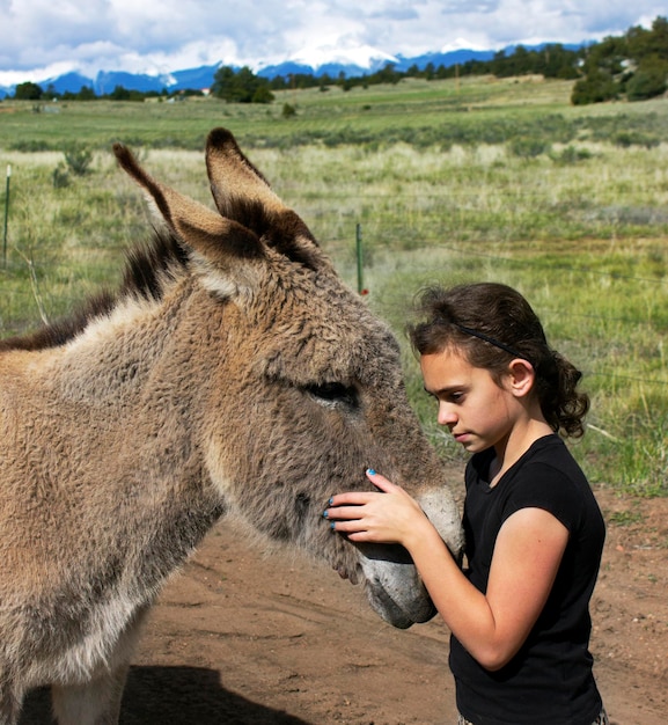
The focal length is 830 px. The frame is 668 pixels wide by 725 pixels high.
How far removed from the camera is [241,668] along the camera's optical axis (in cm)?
489

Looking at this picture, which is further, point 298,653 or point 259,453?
point 298,653

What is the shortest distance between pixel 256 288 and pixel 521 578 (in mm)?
1275

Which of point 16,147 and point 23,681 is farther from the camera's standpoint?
point 16,147

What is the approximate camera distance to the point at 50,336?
10.6 ft

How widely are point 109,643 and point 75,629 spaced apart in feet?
0.45

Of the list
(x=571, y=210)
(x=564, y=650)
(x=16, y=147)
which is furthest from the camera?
(x=16, y=147)

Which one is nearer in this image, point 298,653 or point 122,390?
point 122,390

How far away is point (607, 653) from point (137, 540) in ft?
10.9

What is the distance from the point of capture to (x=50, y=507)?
112 inches

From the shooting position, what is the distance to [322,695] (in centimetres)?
465

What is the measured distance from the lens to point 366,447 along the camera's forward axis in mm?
2809

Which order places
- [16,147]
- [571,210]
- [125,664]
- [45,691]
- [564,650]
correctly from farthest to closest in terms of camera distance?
[16,147] > [571,210] > [45,691] > [125,664] > [564,650]

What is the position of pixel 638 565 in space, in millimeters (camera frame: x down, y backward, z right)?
(1409, -5738, 2112)

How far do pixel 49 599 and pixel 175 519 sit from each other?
0.48 meters

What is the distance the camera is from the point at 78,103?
77.2m

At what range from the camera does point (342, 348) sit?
2777 mm

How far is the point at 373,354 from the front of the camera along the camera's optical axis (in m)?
2.82

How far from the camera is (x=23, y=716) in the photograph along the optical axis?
4441 millimetres

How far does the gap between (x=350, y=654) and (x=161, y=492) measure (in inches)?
100

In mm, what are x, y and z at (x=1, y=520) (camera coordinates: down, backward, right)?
(532, -2783, -1118)

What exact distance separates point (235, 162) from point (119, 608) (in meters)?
1.80

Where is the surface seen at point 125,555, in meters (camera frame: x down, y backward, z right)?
(0.67, -2.87, -0.72)
